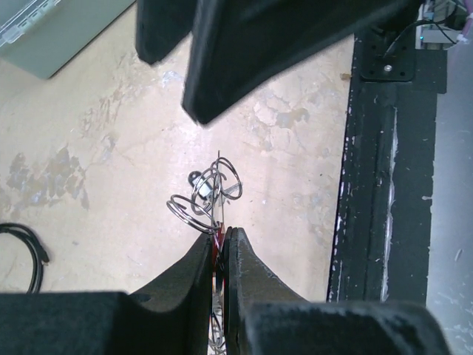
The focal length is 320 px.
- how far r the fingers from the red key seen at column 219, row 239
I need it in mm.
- approx. 9 mm
